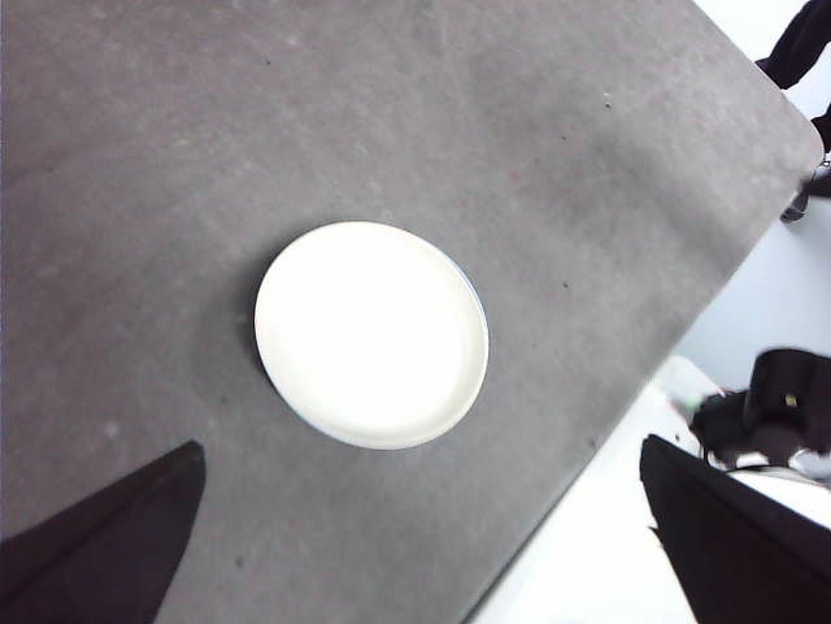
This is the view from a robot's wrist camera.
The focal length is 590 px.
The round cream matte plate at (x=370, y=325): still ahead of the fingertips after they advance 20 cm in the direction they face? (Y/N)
Y
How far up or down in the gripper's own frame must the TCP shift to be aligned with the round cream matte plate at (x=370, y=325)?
It's 12.0 cm down in the gripper's frame.
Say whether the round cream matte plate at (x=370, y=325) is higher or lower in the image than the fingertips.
In the image, the round cream matte plate at (x=370, y=325) appears higher than the fingertips.
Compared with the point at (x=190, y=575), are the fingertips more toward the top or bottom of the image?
The fingertips are nearer the top of the image than the point at (x=190, y=575).
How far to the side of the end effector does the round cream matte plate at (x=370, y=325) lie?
Close to 4.9 cm left.
